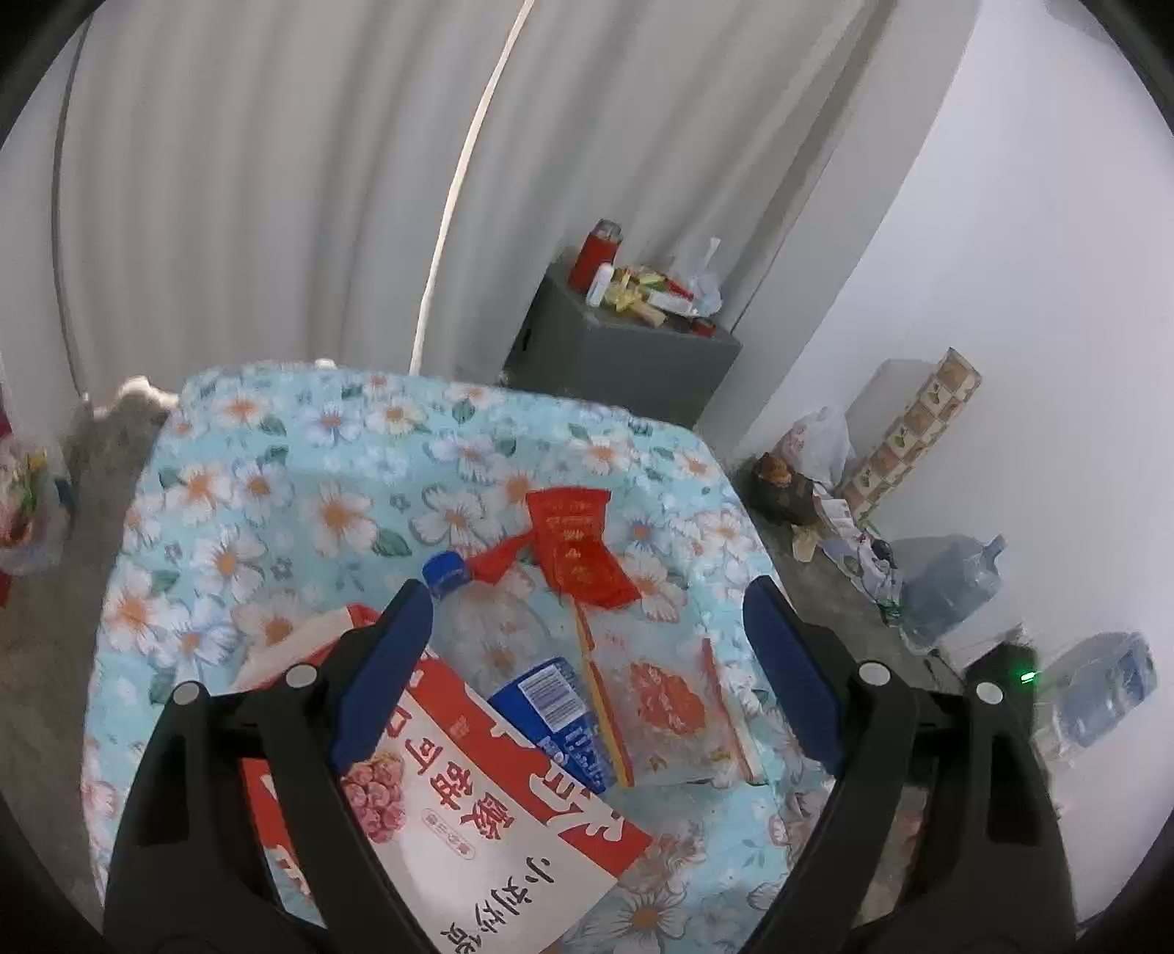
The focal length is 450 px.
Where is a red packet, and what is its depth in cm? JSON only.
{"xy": [580, 544], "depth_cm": 34.8}
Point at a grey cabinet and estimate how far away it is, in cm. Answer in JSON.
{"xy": [624, 353], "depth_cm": 104.3}
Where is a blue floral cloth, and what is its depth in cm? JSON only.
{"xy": [309, 470], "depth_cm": 31.0}
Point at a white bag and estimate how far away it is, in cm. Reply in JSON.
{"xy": [815, 441], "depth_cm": 143.6}
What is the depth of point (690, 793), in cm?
23.9
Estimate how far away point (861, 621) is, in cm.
116.3
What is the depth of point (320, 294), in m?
0.869
